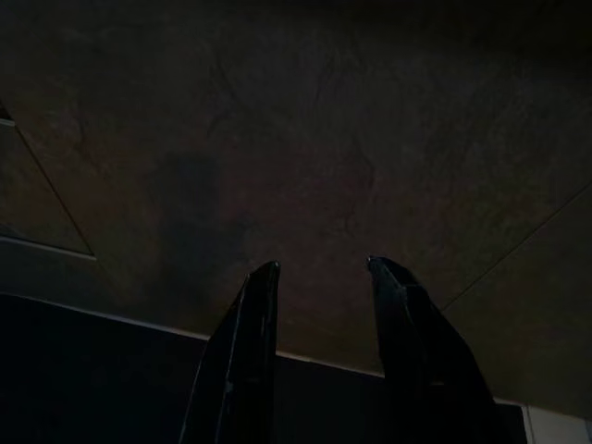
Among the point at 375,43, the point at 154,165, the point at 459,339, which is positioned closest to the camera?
the point at 459,339

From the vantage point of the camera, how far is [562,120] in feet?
0.834

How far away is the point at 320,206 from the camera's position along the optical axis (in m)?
0.351

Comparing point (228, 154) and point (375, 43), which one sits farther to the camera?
point (228, 154)

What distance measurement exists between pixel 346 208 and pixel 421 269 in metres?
0.124

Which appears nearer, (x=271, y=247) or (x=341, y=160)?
(x=341, y=160)

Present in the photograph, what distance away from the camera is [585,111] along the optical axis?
9.62 inches

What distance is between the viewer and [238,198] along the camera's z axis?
363mm

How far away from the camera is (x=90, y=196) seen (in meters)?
0.415

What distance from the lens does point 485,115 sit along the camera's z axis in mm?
261

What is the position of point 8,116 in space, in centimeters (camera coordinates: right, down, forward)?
(-26.3, -8.8, 33.9)

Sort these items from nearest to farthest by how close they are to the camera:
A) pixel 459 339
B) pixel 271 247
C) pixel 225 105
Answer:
pixel 459 339 → pixel 225 105 → pixel 271 247

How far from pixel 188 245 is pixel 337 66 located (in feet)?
0.965

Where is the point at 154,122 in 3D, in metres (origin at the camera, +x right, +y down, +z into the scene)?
(-0.118, -0.076, 0.310)

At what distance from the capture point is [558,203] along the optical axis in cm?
31.0

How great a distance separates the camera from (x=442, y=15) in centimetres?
21.8

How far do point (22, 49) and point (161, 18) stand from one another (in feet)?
0.412

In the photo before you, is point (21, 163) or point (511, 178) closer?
point (511, 178)

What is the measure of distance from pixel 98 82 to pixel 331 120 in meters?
0.185

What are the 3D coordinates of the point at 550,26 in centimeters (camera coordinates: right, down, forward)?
(14.3, -10.5, 21.0)

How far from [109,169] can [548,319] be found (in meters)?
0.536

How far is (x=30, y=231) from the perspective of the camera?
50.9 cm

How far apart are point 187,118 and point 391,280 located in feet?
0.833
